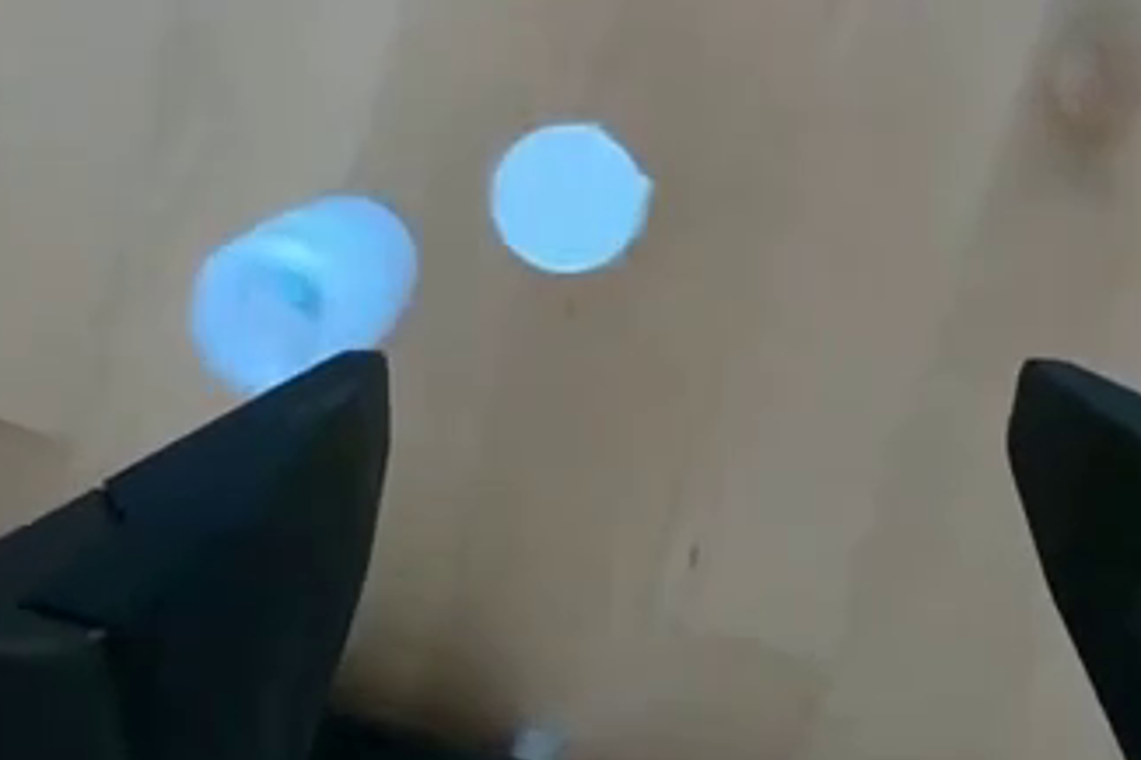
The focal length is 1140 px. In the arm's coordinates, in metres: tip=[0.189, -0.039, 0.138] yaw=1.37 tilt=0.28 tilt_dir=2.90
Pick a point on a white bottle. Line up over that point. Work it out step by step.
White bottle: pixel (299, 302)
Where the gripper would land: (641, 247)
Gap right in the picture ≈ -0.064 m
Gap up in the picture ≈ -0.003 m
Picture right, in the arm's axes = (cos(yaw), sin(yaw)) = (cos(1.37), sin(1.37)) = (0.199, 0.980)
Picture up, in the arm's axes = (-sin(yaw), cos(yaw)) = (-0.980, 0.199)
Move = gap right × picture right + gap up × picture up = -0.064 × (0.199, 0.980) + (-0.003) × (-0.980, 0.199) = (-0.010, -0.063) m
Target = tip + move = (0.189, -0.039) + (-0.010, -0.063) = (0.179, -0.102) m
Distance to move = √((-0.010)² + (-0.063)²) = 0.064 m
Lined up already (within 0.02 m)? 0.064 ≥ 0.02, so no
